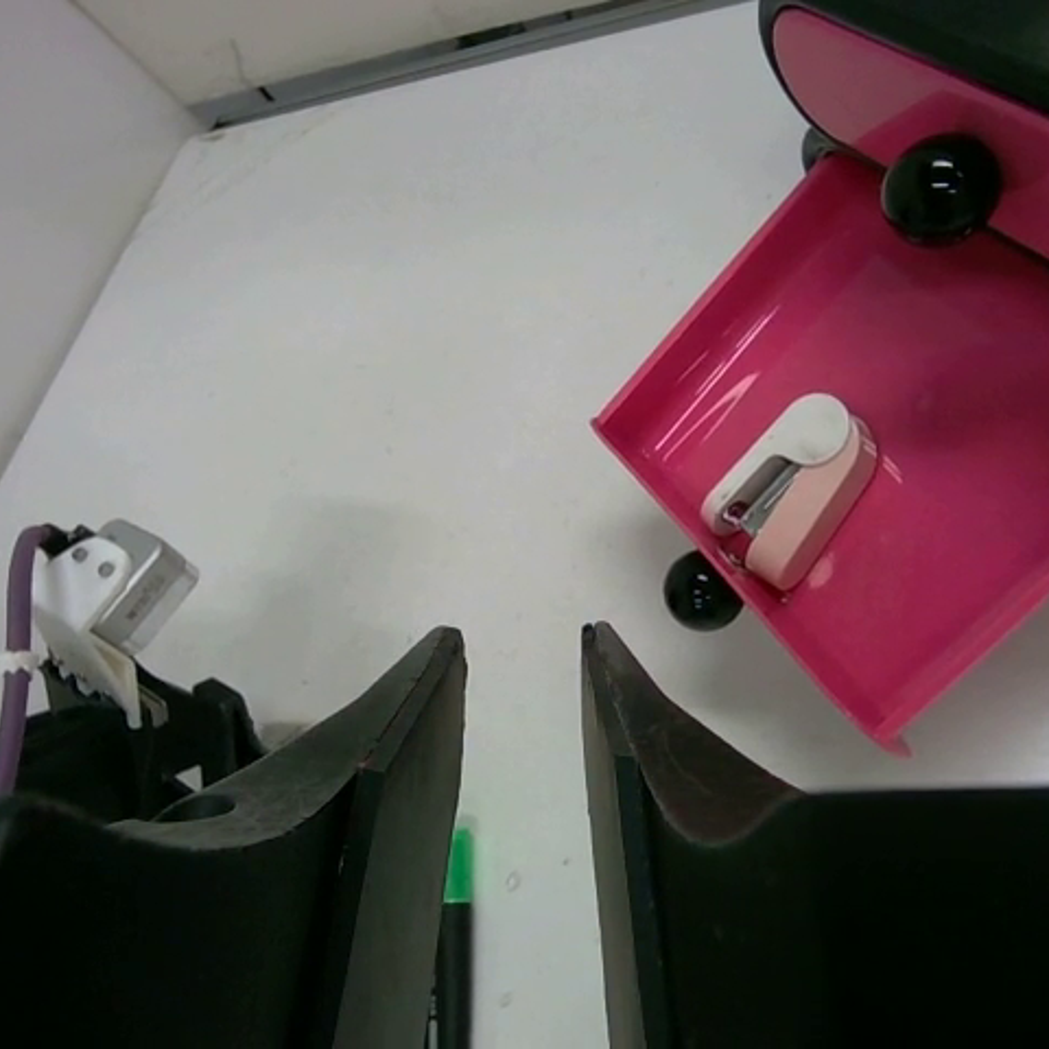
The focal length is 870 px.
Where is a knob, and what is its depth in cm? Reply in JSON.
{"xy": [938, 195], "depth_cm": 22.3}
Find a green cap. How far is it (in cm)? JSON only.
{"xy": [468, 875], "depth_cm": 38.4}
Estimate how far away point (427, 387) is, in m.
0.533
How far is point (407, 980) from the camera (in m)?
0.093
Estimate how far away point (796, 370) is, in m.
0.331
